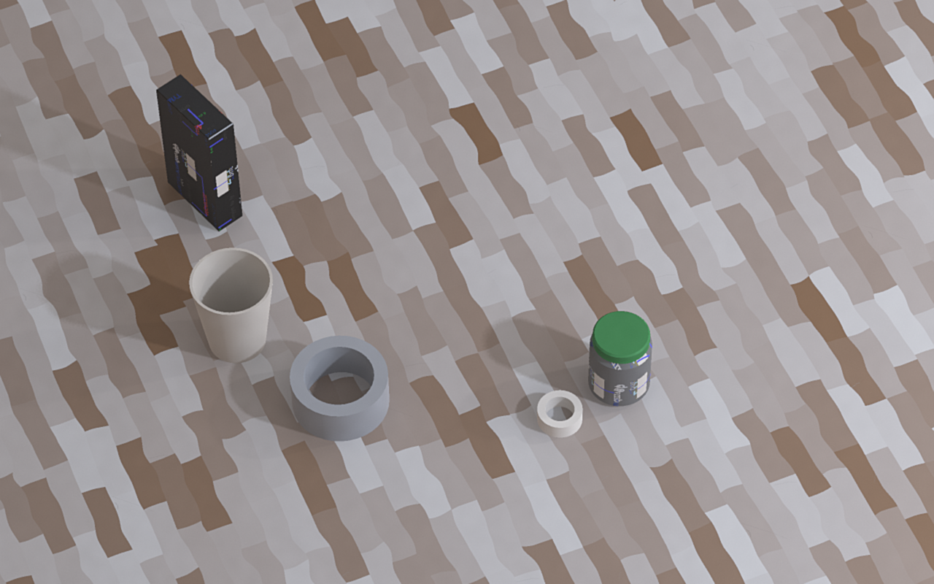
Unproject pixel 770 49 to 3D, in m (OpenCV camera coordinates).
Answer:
(0.355, -0.284, 3.967)

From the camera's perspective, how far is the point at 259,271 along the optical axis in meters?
3.669

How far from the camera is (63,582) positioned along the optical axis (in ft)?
11.622

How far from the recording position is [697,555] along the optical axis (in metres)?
3.557

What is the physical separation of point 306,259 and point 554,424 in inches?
14.25

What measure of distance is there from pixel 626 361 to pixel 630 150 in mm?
367

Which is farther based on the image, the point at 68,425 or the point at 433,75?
the point at 433,75

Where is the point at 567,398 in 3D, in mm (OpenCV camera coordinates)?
(108, 115, 3654)

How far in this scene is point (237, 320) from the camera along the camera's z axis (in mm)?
3624

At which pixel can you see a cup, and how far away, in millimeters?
(233,302), 3722 millimeters

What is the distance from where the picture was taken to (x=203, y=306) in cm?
361.8

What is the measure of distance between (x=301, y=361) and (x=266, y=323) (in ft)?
0.215

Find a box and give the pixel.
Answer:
(200, 152)

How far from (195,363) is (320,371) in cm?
14.0

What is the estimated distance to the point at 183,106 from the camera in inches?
145.93

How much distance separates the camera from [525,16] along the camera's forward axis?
13.123 feet

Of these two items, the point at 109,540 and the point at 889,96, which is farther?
the point at 889,96

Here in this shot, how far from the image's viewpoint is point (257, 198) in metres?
3.842

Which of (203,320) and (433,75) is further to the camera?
(433,75)
